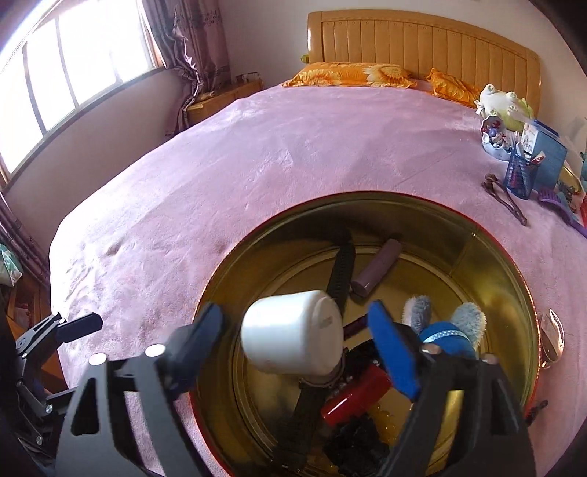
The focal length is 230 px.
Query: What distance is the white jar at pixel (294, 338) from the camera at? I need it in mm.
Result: In camera coordinates, the white jar at pixel (294, 338) has a depth of 113 mm.
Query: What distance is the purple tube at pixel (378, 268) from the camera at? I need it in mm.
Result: In camera coordinates, the purple tube at pixel (378, 268) has a depth of 218 mm.
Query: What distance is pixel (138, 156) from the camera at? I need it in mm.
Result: In camera coordinates, pixel (138, 156) has a depth of 1439 mm.
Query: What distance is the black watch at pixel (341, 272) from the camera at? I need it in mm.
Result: In camera coordinates, the black watch at pixel (341, 272) has a depth of 231 mm.
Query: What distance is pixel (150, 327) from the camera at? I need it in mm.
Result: In camera coordinates, pixel (150, 327) has a depth of 208 mm.
